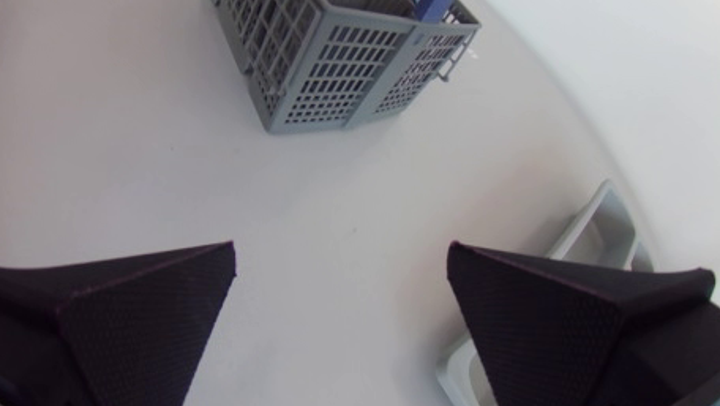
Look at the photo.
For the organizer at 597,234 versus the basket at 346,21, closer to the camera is the basket.
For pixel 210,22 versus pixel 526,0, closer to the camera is pixel 210,22.
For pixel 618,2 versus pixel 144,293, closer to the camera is pixel 144,293.
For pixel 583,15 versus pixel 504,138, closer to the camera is pixel 504,138.
